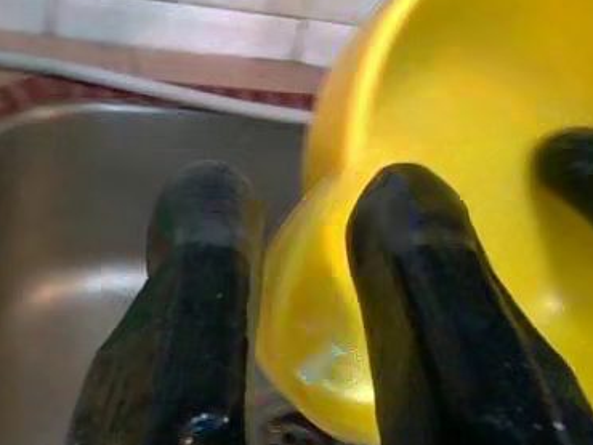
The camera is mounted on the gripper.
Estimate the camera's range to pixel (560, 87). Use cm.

about 17.3 cm

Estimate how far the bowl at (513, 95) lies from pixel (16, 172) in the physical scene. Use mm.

about 286 mm

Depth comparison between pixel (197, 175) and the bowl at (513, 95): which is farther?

the bowl at (513, 95)

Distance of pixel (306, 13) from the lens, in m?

about 0.493 m

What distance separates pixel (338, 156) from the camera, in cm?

about 11.5 cm

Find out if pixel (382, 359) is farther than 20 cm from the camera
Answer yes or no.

no

